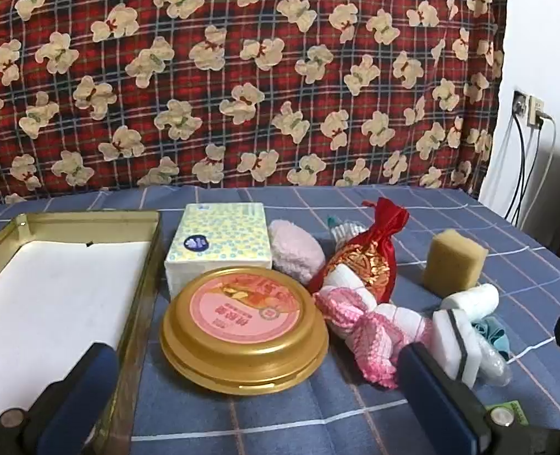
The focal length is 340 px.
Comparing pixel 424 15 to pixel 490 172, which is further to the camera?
pixel 490 172

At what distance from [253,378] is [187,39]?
18.98 inches

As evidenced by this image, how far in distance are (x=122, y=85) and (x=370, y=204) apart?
1.476 feet

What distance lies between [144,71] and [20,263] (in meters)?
0.33

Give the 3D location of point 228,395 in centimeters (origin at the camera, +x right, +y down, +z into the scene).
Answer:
(-3.4, 11.4, 20.6)

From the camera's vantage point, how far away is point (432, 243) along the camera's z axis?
1.097 ft

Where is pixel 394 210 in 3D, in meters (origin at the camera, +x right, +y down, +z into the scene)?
(0.104, -0.016, 0.292)

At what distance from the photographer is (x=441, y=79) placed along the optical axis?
0.62 m

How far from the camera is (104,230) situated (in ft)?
1.16

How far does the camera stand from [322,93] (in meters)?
0.58

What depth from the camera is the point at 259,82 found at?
525mm

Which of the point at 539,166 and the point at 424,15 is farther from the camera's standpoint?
the point at 539,166

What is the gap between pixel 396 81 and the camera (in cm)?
59.7

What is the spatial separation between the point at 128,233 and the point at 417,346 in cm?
33.9

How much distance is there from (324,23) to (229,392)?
0.57 metres

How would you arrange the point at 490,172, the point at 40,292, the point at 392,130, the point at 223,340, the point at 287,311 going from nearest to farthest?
the point at 223,340 < the point at 287,311 < the point at 40,292 < the point at 392,130 < the point at 490,172

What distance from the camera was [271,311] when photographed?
219mm

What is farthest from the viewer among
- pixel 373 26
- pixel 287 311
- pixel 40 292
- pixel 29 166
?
pixel 373 26

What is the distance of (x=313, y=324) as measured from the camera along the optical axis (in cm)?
21.6

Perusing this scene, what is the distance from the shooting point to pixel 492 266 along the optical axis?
41.5cm

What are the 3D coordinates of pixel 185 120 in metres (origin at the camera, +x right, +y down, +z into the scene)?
(-0.151, -0.177, 0.515)

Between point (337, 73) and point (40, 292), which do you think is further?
point (337, 73)

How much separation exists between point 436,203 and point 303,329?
1.754 ft
